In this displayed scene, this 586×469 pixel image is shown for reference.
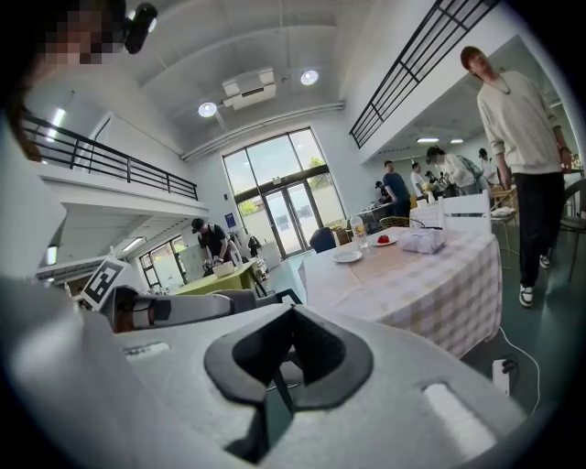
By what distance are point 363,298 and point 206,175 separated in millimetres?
5605

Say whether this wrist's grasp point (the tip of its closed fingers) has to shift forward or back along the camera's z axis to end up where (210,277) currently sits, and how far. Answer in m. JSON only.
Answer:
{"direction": "forward", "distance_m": 1.443}

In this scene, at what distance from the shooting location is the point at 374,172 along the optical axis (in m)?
4.27

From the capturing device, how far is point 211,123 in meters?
3.63

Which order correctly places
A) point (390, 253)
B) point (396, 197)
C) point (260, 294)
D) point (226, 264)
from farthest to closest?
point (396, 197) > point (260, 294) > point (226, 264) > point (390, 253)

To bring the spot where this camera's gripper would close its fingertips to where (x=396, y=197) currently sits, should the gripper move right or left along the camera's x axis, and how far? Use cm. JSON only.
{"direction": "right", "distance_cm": 230.6}

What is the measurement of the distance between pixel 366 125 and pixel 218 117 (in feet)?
15.02

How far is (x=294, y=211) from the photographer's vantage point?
461.8 centimetres

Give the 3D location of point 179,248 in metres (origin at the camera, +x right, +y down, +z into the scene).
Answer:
(-4.370, 0.510, 4.382)

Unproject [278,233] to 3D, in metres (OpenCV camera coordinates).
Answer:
(-0.503, -0.073, 4.630)

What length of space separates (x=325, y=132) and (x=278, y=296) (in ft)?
18.01

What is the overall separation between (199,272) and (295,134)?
5856 mm

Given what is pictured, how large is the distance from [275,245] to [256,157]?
10.447 ft

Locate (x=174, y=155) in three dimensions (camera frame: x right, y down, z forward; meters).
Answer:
(-3.980, -2.675, 3.378)

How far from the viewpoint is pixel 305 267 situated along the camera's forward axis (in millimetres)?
747

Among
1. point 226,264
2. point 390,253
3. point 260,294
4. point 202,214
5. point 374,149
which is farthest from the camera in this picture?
point 202,214

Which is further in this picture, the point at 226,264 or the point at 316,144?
the point at 316,144

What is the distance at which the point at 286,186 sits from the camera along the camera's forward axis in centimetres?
455.8

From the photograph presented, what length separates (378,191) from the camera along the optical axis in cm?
428.4

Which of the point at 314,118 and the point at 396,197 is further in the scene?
the point at 314,118

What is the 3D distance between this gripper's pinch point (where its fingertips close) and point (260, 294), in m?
1.98

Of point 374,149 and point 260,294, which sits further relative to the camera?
point 374,149

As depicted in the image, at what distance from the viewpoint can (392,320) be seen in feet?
0.74

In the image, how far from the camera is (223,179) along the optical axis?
426.9cm

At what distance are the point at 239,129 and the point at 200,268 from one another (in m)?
4.71

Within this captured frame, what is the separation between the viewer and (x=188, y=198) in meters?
3.52

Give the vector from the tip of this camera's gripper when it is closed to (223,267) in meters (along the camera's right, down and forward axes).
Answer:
(-0.737, 0.295, 1.257)
